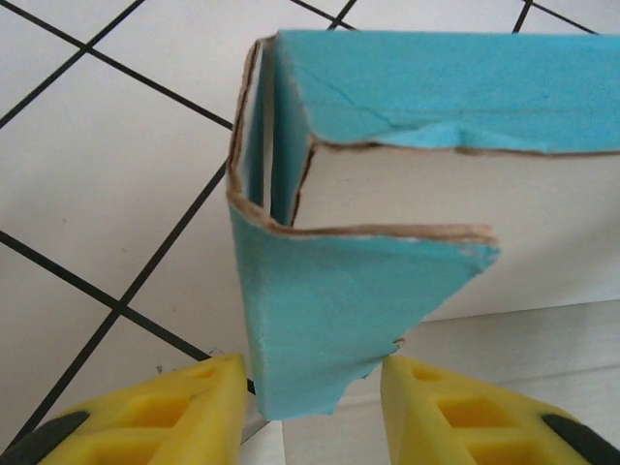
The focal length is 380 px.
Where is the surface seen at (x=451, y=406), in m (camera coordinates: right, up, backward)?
(0.027, -0.032, -0.070)

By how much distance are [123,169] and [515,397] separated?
0.578 ft

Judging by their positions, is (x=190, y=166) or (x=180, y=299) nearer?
(x=180, y=299)

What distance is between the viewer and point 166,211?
0.17m

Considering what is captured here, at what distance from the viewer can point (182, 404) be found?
70mm

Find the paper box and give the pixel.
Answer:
(436, 87)

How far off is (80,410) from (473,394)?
7.0cm

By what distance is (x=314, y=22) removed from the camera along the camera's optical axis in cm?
22.8

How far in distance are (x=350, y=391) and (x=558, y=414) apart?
10.1 centimetres

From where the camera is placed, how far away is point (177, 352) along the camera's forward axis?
153 millimetres

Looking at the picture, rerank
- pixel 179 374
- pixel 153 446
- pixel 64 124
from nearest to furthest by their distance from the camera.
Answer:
1. pixel 153 446
2. pixel 179 374
3. pixel 64 124

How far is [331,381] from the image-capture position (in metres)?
0.10

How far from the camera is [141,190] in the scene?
176mm

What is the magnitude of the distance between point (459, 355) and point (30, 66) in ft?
0.82

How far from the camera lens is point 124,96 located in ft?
0.63

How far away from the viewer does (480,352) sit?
0.17 meters

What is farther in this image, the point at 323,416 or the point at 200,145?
the point at 200,145

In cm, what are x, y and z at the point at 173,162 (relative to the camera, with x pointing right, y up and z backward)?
(-6.4, 3.5, -18.3)
